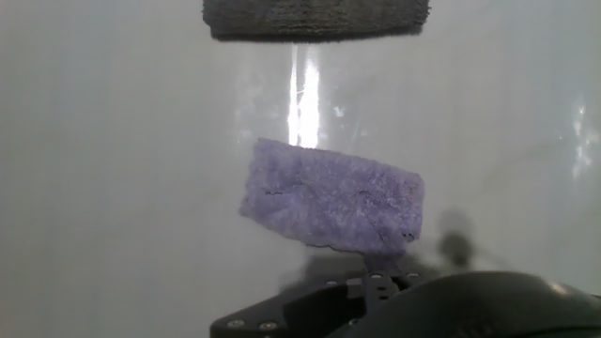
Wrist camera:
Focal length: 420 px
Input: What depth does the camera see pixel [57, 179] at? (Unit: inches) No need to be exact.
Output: about 15 in
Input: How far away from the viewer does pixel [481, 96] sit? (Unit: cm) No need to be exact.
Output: about 39 cm
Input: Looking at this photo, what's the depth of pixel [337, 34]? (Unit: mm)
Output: about 388 mm
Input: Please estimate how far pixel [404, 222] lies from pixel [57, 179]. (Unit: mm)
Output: about 309 mm
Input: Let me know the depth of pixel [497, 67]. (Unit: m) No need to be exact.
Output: about 0.39 m
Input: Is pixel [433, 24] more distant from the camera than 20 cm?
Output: yep
